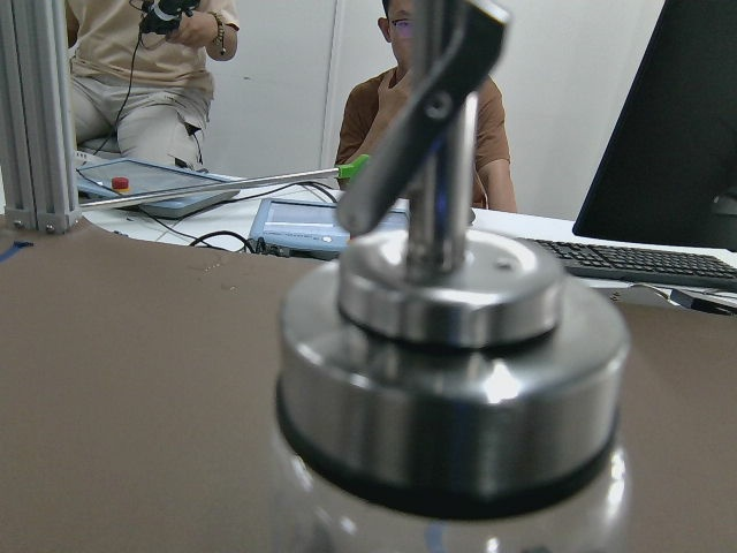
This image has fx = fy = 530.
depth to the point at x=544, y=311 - 0.19 meters
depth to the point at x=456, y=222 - 0.19 meters
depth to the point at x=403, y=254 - 0.20 meters
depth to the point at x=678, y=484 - 0.34 meters
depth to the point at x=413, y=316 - 0.18 meters
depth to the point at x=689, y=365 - 0.49 meters
